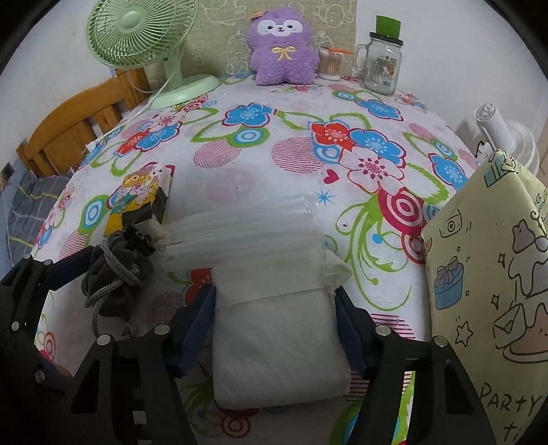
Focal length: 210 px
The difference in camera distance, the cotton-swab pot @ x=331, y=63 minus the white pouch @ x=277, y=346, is 24.9 centimeters.
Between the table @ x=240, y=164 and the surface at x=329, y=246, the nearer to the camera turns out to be the surface at x=329, y=246.
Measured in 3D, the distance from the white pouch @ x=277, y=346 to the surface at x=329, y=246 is 7.9 centimeters.
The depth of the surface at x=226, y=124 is 25.1 centimeters.
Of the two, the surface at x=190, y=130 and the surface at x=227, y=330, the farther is the surface at x=190, y=130.
